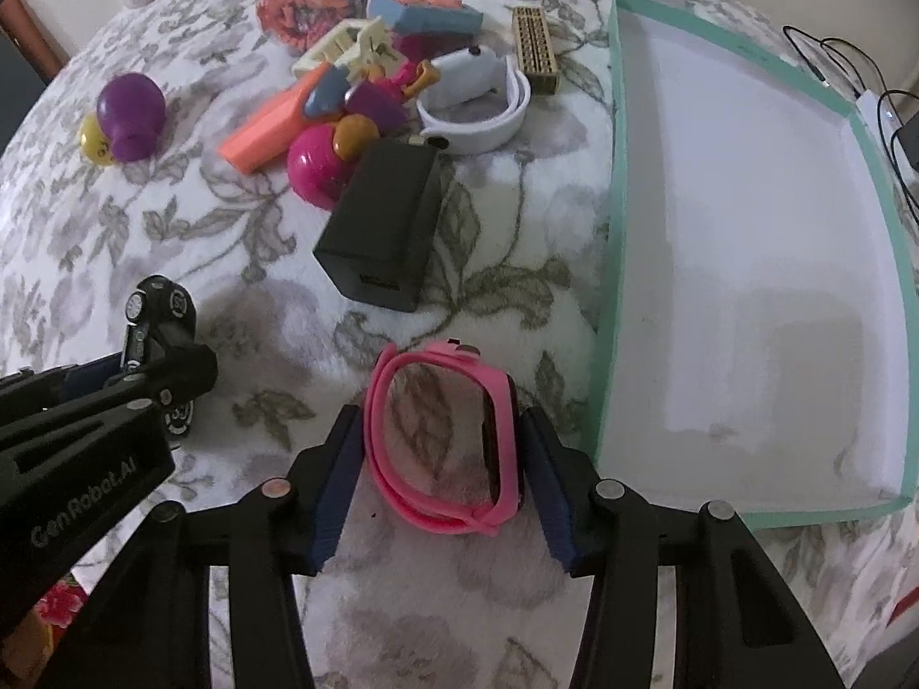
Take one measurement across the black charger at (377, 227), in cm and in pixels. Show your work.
Real size ≈ 6.2 cm
Edge pixels: (360, 301), (398, 139)
Size in the image = sqrt((398 - 360)^2 + (301 - 139)^2) = 166 px
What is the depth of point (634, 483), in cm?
12.2
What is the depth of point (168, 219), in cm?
18.0
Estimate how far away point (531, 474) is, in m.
0.10
